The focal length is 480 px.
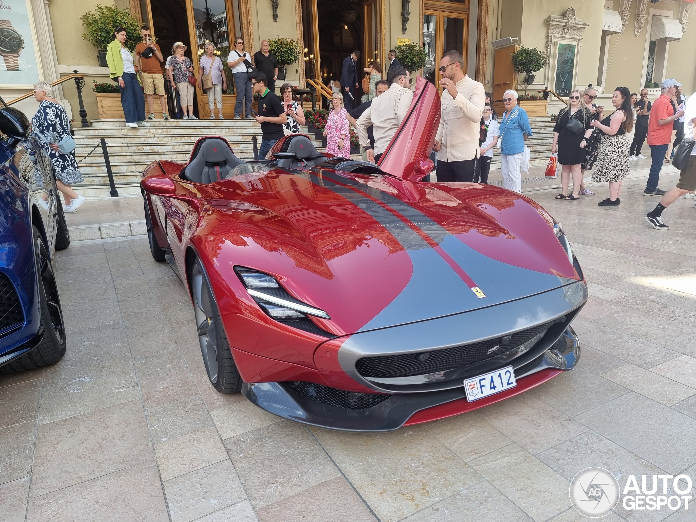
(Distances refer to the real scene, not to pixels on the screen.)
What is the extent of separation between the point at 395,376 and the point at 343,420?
0.85ft

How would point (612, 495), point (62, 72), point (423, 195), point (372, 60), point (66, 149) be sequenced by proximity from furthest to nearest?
1. point (372, 60)
2. point (62, 72)
3. point (66, 149)
4. point (423, 195)
5. point (612, 495)

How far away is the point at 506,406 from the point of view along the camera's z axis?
7.07ft

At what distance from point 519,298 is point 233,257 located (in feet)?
3.84

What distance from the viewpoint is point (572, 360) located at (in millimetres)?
2197

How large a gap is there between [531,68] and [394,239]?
1551 centimetres

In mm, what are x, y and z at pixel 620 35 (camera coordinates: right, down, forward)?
(11318, -9383, 19938)

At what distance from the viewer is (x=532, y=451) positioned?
1.87m

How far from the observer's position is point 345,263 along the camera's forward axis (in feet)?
6.49

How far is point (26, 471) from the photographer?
1.90 meters

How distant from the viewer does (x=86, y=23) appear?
10.6 metres

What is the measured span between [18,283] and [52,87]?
998 cm

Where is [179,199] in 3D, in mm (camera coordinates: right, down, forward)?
(-1026, -376, 2914)

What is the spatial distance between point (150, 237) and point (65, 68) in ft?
27.2

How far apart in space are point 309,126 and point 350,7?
7.10 meters

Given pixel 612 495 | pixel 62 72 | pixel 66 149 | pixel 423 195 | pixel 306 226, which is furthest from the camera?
pixel 62 72

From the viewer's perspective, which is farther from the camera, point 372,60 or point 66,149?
point 372,60

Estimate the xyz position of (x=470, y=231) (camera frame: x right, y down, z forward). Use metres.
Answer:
(0.58, -0.14, 2.28)

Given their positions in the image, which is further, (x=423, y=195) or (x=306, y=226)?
(x=423, y=195)

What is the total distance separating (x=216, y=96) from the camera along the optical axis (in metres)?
11.3

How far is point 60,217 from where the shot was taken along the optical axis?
5.25m

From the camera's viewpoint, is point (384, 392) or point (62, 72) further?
point (62, 72)

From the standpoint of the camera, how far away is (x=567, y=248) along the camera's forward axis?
233 centimetres
